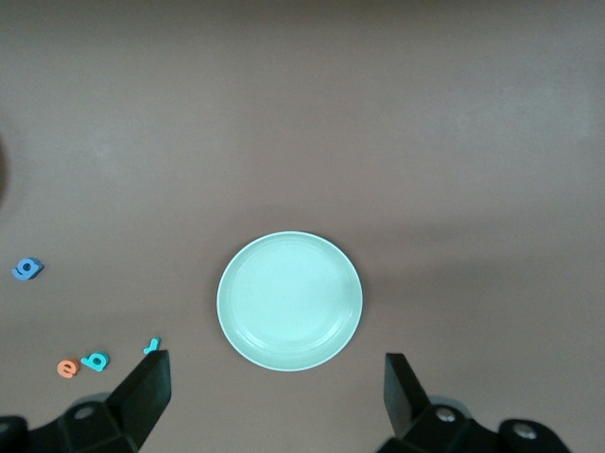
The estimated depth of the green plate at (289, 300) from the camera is 51.8 cm.
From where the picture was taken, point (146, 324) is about 51.6 cm away.
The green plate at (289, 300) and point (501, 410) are 37.5 cm apart.
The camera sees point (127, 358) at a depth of 52.2 cm.
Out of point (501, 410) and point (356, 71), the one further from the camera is point (501, 410).
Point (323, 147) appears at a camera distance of 49.6 cm.
